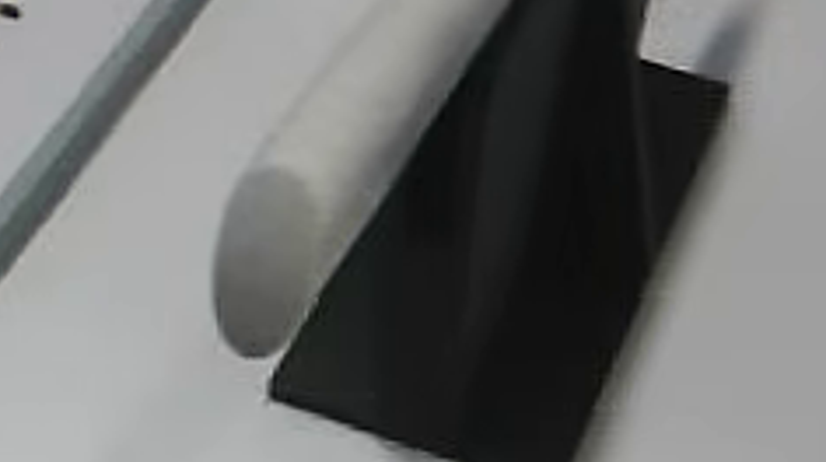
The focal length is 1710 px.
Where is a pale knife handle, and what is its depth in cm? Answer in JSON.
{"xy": [302, 201], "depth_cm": 27.6}
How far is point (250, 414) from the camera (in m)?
0.433
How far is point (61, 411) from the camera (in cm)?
43.1
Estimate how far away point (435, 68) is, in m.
0.304
